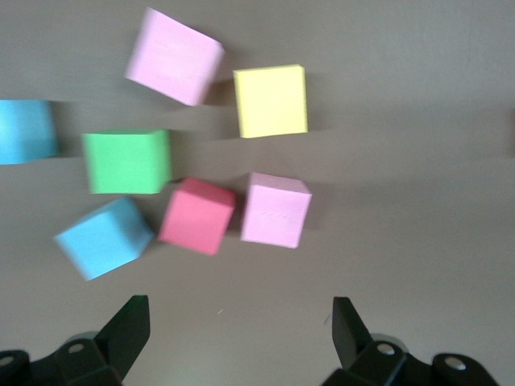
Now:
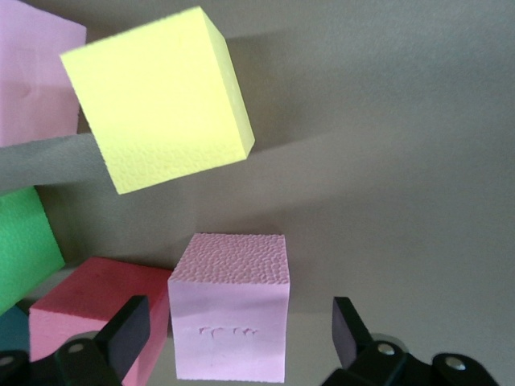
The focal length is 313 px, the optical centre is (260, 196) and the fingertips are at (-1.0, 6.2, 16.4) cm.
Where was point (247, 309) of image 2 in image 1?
[288, 205]
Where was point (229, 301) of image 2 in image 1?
[280, 199]
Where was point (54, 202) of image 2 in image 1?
[175, 140]
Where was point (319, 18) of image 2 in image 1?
[346, 71]
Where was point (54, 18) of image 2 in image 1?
[215, 43]
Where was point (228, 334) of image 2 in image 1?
[275, 217]
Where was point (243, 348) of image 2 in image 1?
[280, 226]
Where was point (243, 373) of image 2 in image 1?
[277, 240]
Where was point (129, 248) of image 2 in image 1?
[209, 175]
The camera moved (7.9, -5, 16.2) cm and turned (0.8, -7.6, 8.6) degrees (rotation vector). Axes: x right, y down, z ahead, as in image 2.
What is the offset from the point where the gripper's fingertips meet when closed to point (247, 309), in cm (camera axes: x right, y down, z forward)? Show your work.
In image 1: (288, 205)
Lens distortion: small
Without the rotation = (288, 205) rotated by (-0.8, 7.6, -8.6) degrees = (332, 202)
Disparity in y = 202 - 309 = -107 px
Pixels from centre = 202 - 196 = 6 px
Depth = (focal length × move down - pixels from centre × move ahead) / disparity = (313 × (-5) - 6 × 16.2) / (-107) = (-1565 - 97.2) / (-107) = -1662.2 / (-107) = 15.5 cm
Right of the camera = (x - centre x) × depth / focal length = (247 - 260) × 15.5 / 313 = -0.6 cm
Down from the camera = (y - centre y) × depth / focal length = (309 - 196) × 15.5 / 313 = 5.6 cm
Offset = (right, down, depth) - fingertips = (-0.6, 5.6, 15.5) - (-1.0, 6.2, 16.4) = (0.4, -0.6, -0.9) cm
Would the fingertips close on that exact spot? yes
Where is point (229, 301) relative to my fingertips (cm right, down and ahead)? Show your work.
In image 1: (280, 199)
Lens distortion: small
Without the rotation = (280, 199) rotated by (-0.8, 7.6, -8.6) degrees = (323, 197)
Disparity in y = 197 - 301 = -104 px
Pixels from centre = 197 - 196 = 1 px
Depth = (focal length × move down - pixels from centre × move ahead) / disparity = (313 × (-5) - 1 × 16.2) / (-104) = (-1565 - 16.2) / (-104) = -1581.2 / (-104) = 15.2 cm
Right of the camera = (x - centre x) × depth / focal length = (229 - 260) × 15.2 / 313 = -1.5 cm
Down from the camera = (y - centre y) × depth / focal length = (301 - 196) × 15.2 / 313 = 5.1 cm
Offset = (right, down, depth) - fingertips = (-1.5, 5.1, 15.2) - (-1.0, 6.2, 16.4) = (-0.5, -1.1, -1.2) cm
Would the fingertips close on that exact spot? maybe
